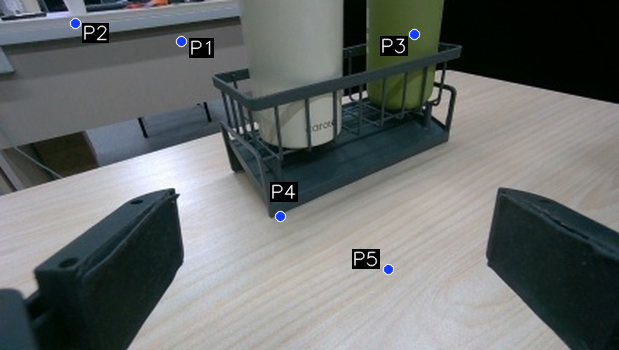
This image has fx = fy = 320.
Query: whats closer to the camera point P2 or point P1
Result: point P2
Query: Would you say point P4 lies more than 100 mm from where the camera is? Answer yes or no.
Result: yes
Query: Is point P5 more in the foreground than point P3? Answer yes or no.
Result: yes
